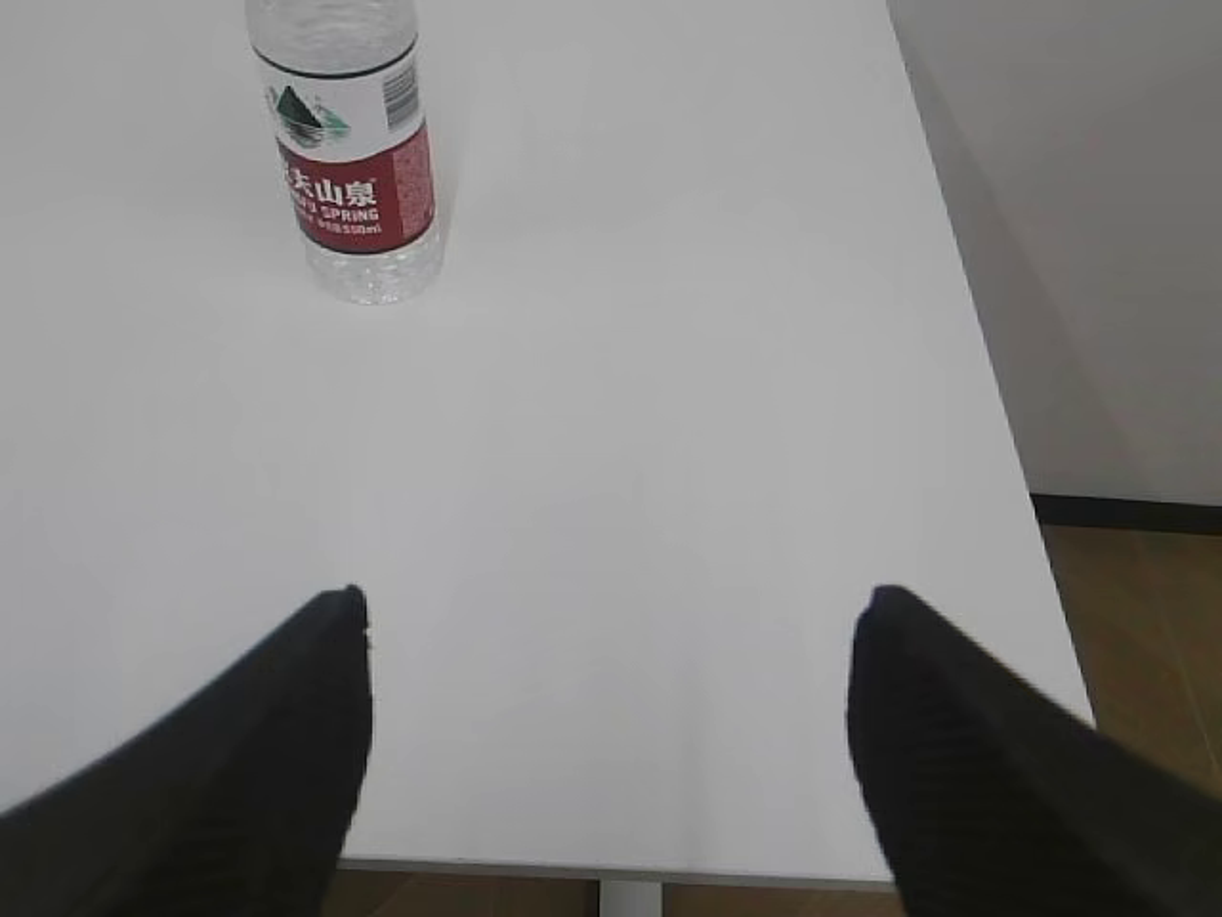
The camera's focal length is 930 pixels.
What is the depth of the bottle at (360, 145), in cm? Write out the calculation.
Physical span ≈ 6.1 cm
Edges: (281, 155), (429, 138)
Span in the image = √((429 − 281)² + (155 − 138)²) = 149 px
Distance from the camera = focal length × physical span ÷ span in the image = 930 × 6.1 ÷ 149 = 38.1 cm
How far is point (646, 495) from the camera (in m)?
0.393
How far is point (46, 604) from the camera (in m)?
0.348
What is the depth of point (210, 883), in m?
0.075
